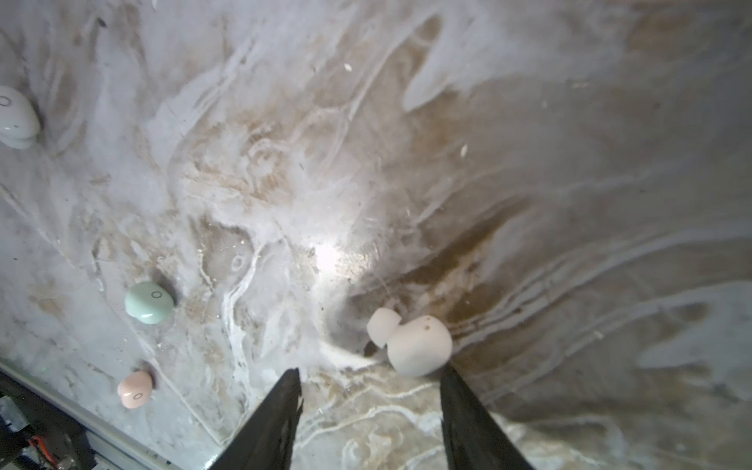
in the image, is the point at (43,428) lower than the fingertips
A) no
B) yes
B) yes
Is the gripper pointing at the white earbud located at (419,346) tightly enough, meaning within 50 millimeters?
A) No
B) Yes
B) Yes
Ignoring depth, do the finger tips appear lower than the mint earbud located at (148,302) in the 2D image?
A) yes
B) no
A) yes
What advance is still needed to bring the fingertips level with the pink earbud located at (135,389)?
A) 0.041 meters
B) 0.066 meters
A) 0.041 meters
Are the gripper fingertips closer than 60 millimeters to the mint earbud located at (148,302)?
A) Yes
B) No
B) No
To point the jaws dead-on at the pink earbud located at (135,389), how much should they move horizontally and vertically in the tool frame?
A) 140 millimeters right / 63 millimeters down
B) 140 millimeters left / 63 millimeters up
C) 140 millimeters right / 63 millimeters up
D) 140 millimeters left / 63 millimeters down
D) 140 millimeters left / 63 millimeters down
